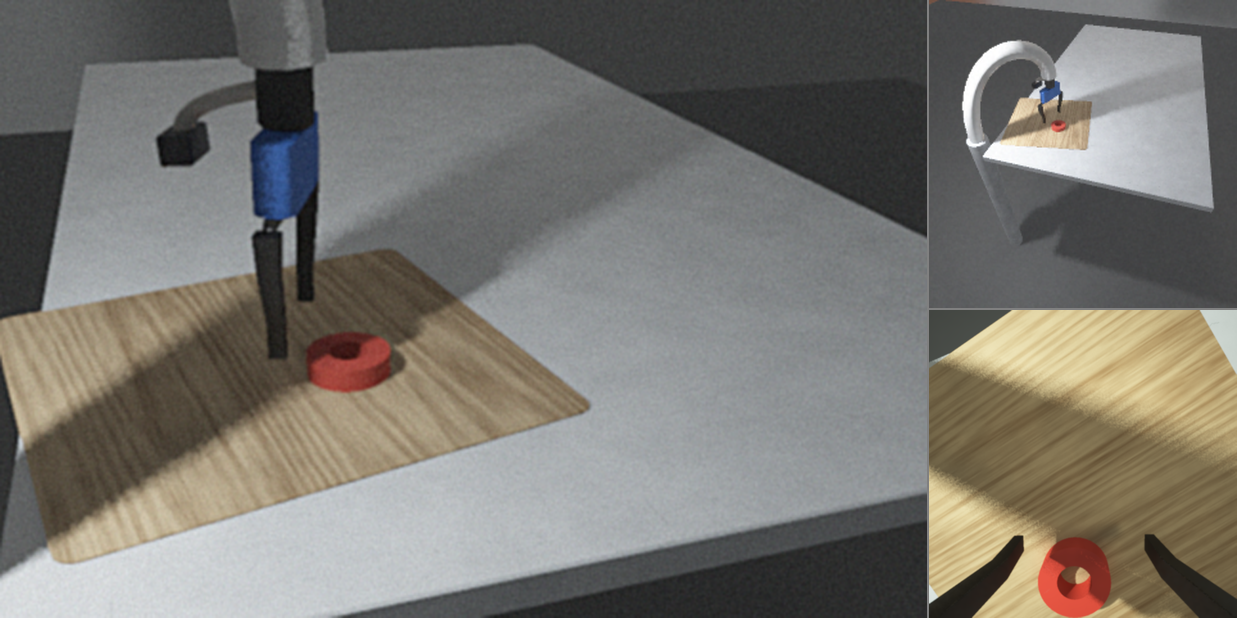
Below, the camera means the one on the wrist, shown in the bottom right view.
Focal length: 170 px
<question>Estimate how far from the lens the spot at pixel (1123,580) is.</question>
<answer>Approximately 17.5 cm.</answer>
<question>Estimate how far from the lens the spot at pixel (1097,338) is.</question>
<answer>Approximately 16.1 cm.</answer>
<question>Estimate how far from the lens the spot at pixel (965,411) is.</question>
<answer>Approximately 16.7 cm.</answer>
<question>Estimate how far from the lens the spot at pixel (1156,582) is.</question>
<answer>Approximately 17.4 cm.</answer>
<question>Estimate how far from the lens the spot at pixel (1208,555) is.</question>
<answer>Approximately 17.2 cm.</answer>
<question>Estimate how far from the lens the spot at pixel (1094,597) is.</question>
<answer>Approximately 15.6 cm.</answer>
